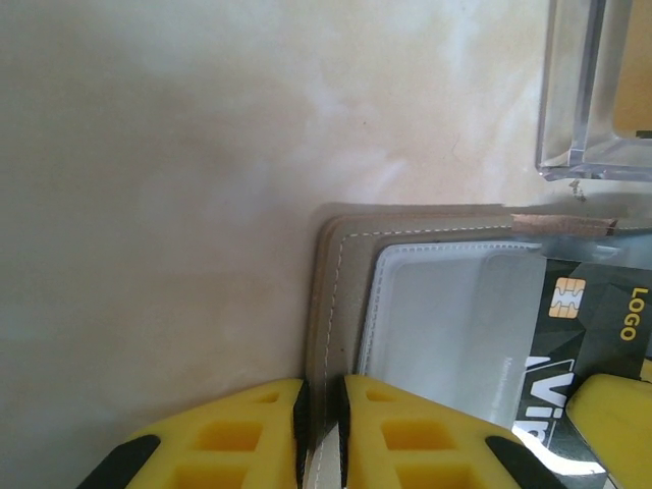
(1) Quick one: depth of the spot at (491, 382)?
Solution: 4.2 in, roughly.
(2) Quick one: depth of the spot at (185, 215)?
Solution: 2.5 in, roughly.
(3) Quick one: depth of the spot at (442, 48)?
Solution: 3.1 in, roughly.
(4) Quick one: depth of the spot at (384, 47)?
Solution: 2.9 in, roughly.
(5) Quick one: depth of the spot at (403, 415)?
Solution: 2.8 in, roughly.
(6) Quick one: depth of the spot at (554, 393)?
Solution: 4.4 in, roughly.
